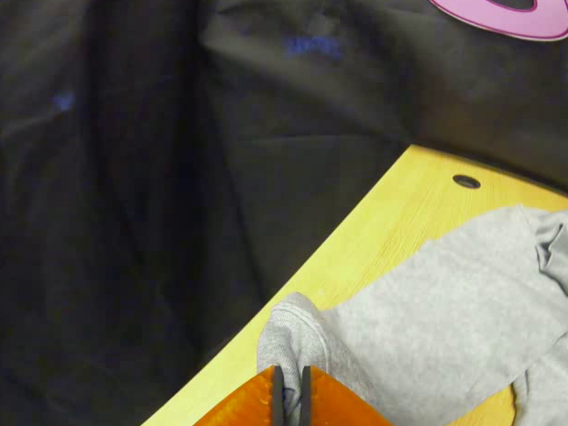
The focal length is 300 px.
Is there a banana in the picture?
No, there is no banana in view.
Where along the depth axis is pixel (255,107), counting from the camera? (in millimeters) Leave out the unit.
594
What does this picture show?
Orange gripper fingers hold part of a grey fabric item over a yellow wood-look table, with dark black sheeting behind it and part of a pink shape at the top right.
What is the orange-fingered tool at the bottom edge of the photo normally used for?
It is used for gripping and moving objects.
